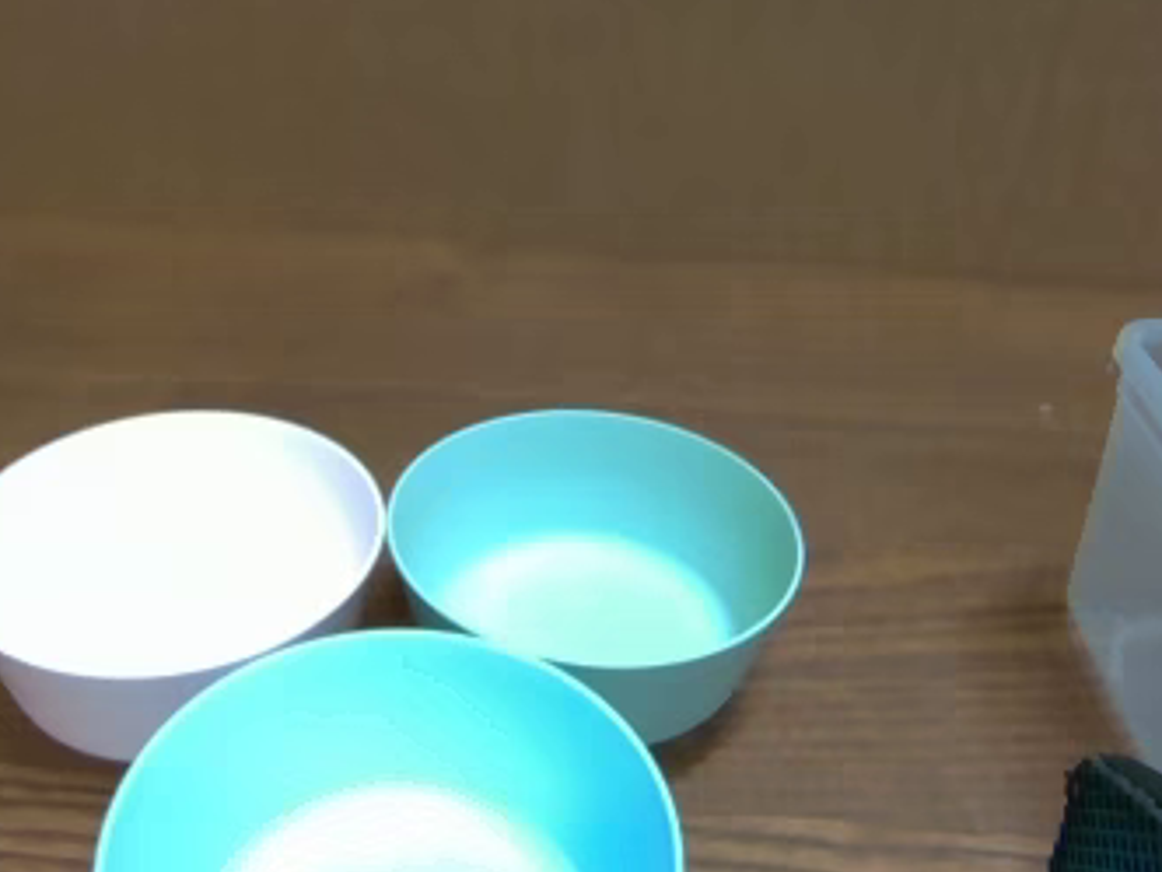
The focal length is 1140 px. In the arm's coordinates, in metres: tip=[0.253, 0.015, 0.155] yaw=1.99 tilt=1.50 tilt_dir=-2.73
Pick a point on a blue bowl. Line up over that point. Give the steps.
Blue bowl: pixel (386, 849)
Where the gripper would land: below the image
Error right in the image ≈ -0.021 m
Error up in the image ≈ 0.119 m
Image right, in the arm's axes = (cos(yaw), sin(yaw)) = (cos(1.99), sin(1.99)) = (-0.407, 0.913)
Image up, in the arm's axes = (-sin(yaw), cos(yaw)) = (-0.913, -0.407)
Move = error right × image right + error up × image up = -0.021 × (-0.407, 0.913) + 0.119 × (-0.913, -0.407) = (-0.100, -0.068) m
Target = tip + move = (0.253, 0.015) + (-0.100, -0.068) = (0.153, -0.053) m
Length of the move = √((-0.100)² + (-0.068)²) = 0.121 m
Lined up before moving (within 0.02 m)? 0.121 ≥ 0.02, so no
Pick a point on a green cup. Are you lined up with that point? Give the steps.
Green cup: pixel (596, 541)
Where the gripper would land: below the image
Error right in the image ≈ 0.038 m
Error up in the image ≈ 0.243 m
Image right, in the arm's axes = (cos(yaw), sin(yaw)) = (cos(1.99), sin(1.99)) = (-0.407, 0.913)
Image up, in the arm's axes = (-sin(yaw), cos(yaw)) = (-0.913, -0.407)
Move = error right × image right + error up × image up = 0.038 × (-0.407, 0.913) + 0.243 × (-0.913, -0.407) = (-0.237, -0.064) m
Target = tip + move = (0.253, 0.015) + (-0.237, -0.064) = (0.016, -0.049) m
Length of the move = √((-0.237)² + (-0.064)²) = 0.245 m
Lined up (within 0.02 m)? 0.245 ≥ 0.02, so no
